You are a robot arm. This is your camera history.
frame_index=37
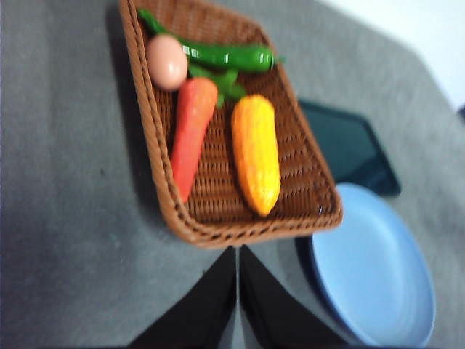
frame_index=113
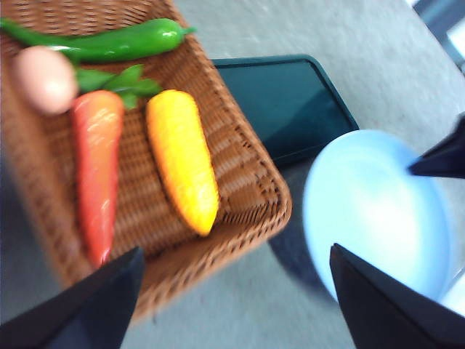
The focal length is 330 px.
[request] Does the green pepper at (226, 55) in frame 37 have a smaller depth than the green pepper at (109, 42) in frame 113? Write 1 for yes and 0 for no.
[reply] 0
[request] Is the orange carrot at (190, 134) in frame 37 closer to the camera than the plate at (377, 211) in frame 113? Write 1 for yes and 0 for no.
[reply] 1
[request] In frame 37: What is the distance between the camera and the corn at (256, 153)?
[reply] 12.8 in
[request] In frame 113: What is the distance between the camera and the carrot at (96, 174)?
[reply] 10.2 in
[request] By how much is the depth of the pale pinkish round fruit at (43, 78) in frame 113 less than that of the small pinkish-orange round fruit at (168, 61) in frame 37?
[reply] 2.4 in
